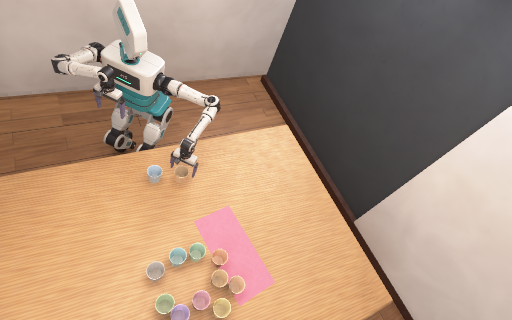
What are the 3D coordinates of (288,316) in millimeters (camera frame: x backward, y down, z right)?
(-1599, 830, 172)

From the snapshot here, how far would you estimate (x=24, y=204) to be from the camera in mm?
1538

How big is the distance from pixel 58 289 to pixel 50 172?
25.23 inches

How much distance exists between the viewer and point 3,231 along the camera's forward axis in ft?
4.74

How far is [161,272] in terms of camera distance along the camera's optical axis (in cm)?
153.7

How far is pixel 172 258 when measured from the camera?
159.3cm

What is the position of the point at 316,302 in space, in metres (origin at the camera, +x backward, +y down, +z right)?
(-1.683, 0.795, 0.338)

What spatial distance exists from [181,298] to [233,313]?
0.27 metres

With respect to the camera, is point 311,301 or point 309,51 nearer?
point 311,301

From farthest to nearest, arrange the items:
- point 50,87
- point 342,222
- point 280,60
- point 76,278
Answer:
point 280,60, point 50,87, point 342,222, point 76,278

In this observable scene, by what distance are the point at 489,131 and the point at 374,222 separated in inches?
47.12

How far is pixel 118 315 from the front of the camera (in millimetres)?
1388

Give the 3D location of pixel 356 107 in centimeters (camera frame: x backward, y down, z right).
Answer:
(-263.4, -45.9, 87.8)

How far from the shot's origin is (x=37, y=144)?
8.262 feet

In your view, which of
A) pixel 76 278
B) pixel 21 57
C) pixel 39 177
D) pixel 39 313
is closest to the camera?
pixel 39 313

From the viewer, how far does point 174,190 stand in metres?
1.82

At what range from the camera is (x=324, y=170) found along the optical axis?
3152mm

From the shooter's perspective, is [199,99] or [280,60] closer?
[199,99]

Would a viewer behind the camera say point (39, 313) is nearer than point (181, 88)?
Yes

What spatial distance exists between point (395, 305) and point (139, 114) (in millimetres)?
2643

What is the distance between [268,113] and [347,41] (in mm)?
1236

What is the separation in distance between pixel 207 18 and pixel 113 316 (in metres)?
2.57

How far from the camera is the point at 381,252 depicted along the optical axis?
2658 millimetres
